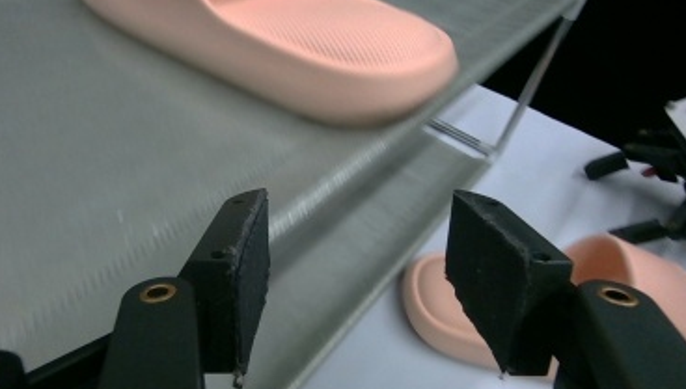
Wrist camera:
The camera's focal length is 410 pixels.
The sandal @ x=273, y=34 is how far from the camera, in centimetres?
It's 18.3 cm away.
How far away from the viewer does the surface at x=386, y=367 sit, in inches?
11.7 in, roughly.
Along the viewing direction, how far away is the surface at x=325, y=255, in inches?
Around 14.1 in.
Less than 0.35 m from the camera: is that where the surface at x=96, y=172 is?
yes
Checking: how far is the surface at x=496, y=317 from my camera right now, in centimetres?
8.1 cm or so.
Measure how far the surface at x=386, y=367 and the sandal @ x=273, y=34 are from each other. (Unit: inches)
approx 9.4 in
